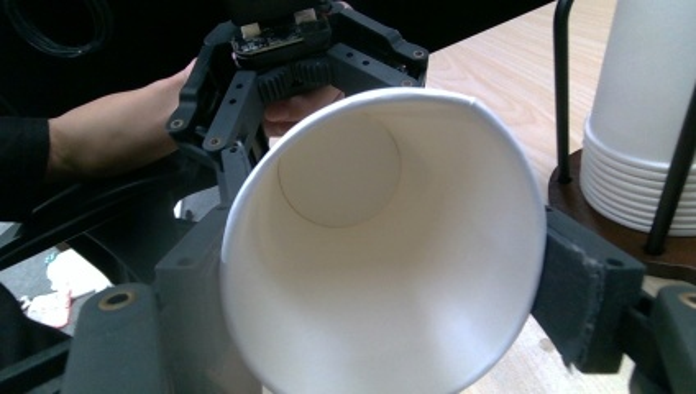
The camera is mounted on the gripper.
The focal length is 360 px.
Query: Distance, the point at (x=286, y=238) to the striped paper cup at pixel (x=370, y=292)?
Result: The camera can't see the striped paper cup from here.
